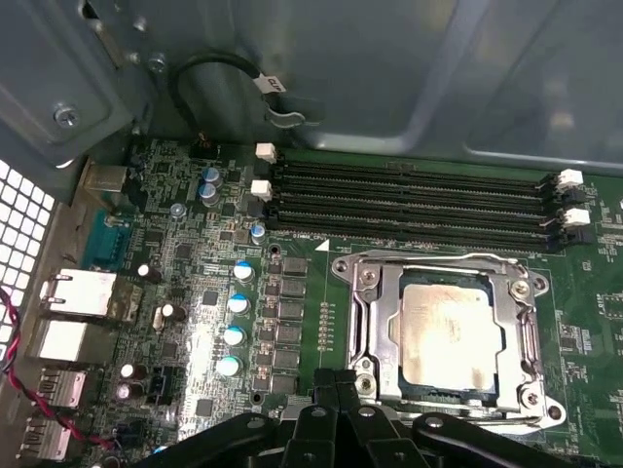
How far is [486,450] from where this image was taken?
0.324 ft

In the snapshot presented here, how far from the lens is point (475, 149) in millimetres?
196

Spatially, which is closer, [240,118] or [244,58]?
[244,58]

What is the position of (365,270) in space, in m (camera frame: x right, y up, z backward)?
(0.026, -0.015, -0.176)

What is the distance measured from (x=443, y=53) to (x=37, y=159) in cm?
15.4

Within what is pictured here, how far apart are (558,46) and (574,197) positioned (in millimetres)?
74

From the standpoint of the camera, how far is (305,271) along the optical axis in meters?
0.175

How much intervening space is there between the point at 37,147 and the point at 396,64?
0.448 ft

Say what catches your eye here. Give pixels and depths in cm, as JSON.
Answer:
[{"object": "green motherboard", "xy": [196, 245], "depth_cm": 18.4}]

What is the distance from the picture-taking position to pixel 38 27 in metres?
0.106

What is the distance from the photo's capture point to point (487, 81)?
0.500ft

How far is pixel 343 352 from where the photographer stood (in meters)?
0.169

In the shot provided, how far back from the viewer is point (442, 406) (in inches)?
6.29

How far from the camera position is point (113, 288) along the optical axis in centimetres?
14.9

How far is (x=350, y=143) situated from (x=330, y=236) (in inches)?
2.06

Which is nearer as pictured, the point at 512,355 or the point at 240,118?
the point at 512,355

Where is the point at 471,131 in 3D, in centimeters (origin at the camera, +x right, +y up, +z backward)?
(7.7, 5.1, -18.2)

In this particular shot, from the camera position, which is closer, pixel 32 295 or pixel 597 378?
pixel 32 295
